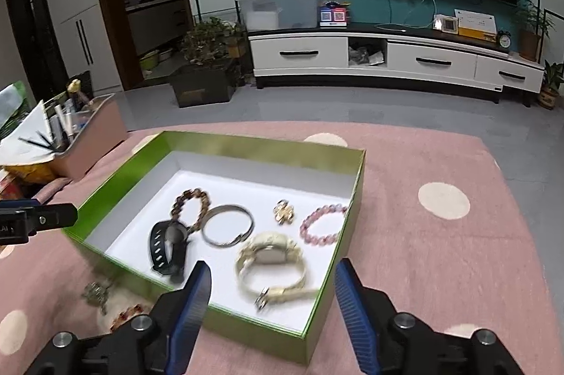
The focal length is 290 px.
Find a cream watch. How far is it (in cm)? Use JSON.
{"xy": [267, 249], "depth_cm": 25.7}
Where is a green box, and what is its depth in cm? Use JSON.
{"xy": [282, 162], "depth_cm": 34.0}
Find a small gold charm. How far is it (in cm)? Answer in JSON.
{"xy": [282, 211], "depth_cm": 31.9}
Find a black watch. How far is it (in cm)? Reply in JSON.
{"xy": [173, 232], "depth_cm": 28.3}
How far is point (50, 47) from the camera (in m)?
2.34
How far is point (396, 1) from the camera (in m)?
1.49
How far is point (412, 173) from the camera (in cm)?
36.4
